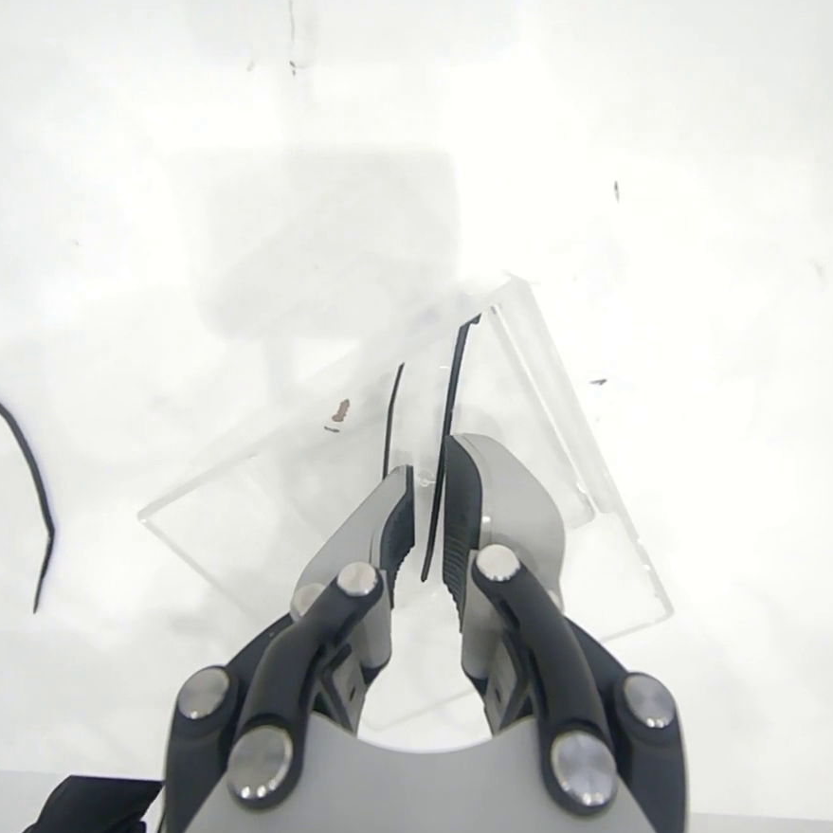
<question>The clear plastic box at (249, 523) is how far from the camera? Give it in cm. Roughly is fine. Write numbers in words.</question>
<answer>Fourteen centimetres</answer>
